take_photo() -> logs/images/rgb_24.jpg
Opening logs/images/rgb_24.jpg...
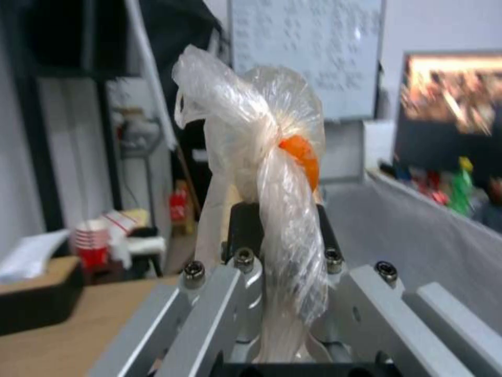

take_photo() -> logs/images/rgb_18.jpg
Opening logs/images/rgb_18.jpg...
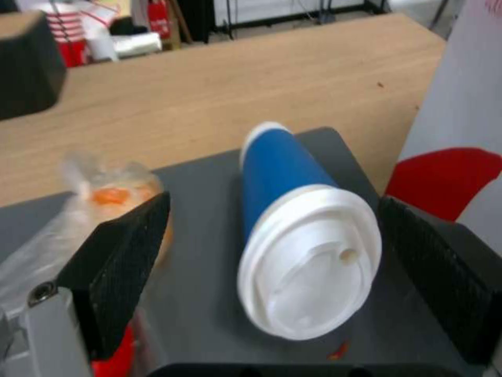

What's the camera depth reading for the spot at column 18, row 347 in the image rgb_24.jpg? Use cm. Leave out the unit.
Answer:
52
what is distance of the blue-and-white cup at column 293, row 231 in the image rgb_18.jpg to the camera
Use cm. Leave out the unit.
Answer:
13
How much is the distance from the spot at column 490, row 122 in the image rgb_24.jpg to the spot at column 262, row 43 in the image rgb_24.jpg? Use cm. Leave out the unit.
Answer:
167
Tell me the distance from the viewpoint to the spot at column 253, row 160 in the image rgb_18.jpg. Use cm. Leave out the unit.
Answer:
21
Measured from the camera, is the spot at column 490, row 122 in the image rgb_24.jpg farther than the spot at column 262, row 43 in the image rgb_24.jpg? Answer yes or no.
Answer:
no
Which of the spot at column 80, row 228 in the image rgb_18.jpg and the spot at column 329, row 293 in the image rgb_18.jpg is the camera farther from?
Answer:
spot at column 80, row 228 in the image rgb_18.jpg
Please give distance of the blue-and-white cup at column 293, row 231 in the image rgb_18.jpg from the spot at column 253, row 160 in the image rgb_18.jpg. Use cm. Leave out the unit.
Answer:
8
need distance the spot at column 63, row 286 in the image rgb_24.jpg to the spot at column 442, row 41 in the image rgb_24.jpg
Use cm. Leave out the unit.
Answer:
315
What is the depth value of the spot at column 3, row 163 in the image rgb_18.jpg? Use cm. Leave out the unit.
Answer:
31
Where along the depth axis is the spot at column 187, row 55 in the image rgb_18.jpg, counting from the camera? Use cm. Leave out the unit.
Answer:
46
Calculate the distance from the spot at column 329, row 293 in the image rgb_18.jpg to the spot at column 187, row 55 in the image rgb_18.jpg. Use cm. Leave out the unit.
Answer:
42
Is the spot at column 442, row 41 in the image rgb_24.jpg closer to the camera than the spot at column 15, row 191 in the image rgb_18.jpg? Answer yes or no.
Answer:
no
